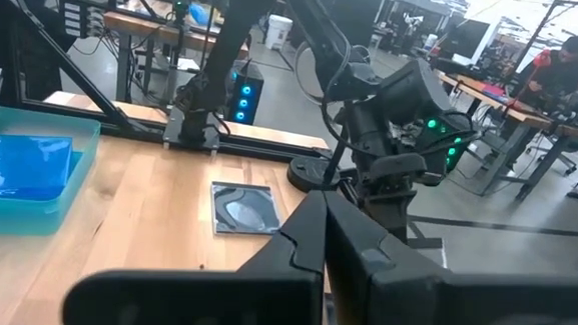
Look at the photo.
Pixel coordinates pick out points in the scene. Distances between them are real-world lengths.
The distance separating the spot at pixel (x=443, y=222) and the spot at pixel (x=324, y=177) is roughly 2.35 meters.
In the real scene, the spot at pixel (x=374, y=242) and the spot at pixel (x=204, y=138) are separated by 0.73 meters, point to point.
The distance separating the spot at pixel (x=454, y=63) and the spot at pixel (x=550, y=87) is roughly 1.13 meters.
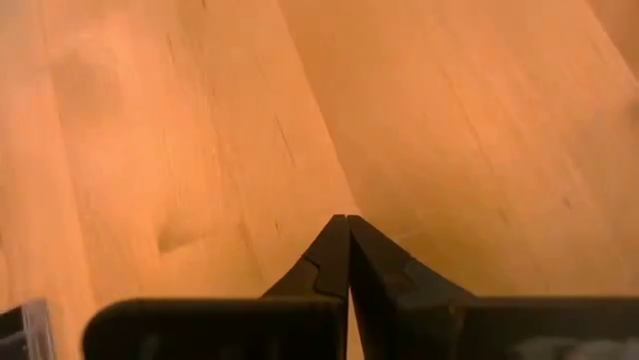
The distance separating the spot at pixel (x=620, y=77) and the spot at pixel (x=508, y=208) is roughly 0.05 meters.
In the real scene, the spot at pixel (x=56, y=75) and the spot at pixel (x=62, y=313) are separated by 0.14 meters, point to point.
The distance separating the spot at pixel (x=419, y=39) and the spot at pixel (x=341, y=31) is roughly 0.03 meters.
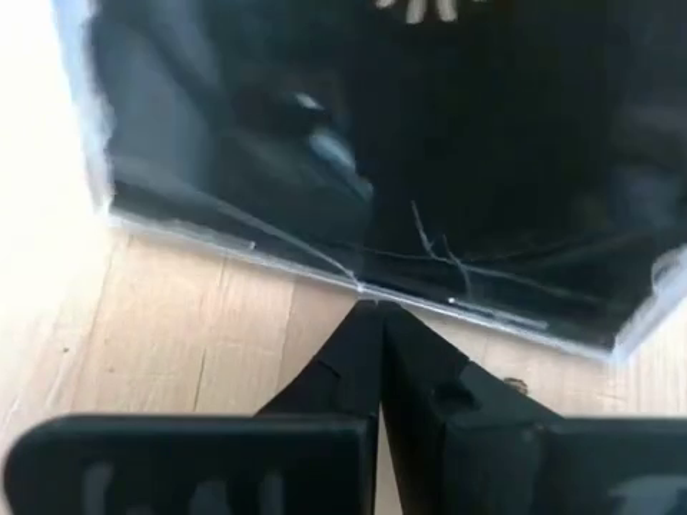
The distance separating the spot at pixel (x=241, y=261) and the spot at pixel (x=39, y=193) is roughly 0.05 meters.
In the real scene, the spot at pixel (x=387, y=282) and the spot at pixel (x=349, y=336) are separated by 0.02 meters, point to point.
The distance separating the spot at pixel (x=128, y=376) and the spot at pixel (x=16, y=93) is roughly 0.08 meters.
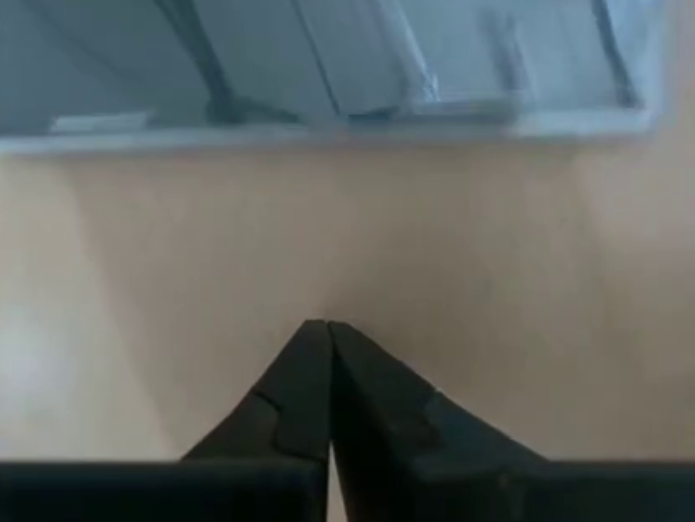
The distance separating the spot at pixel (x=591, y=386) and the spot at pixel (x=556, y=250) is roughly 0.03 meters.
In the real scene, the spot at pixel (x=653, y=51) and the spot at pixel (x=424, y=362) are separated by 0.07 meters, point to point.
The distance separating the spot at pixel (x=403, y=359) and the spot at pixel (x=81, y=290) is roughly 0.07 meters.
